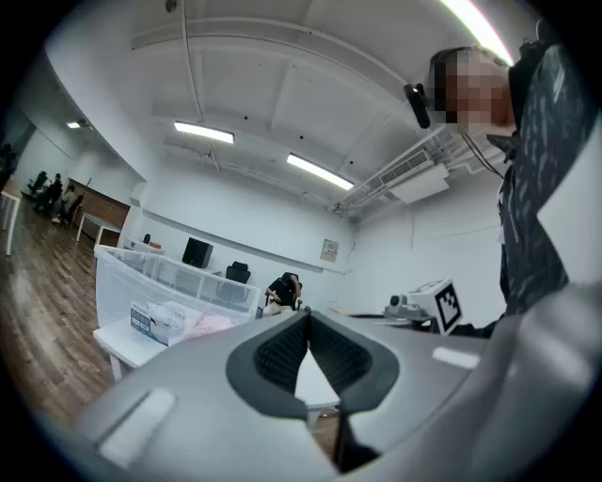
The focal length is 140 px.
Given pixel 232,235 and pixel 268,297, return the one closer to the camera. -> Pixel 268,297
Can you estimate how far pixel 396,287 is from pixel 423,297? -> 2.66 m
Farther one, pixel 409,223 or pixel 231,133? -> Pixel 409,223
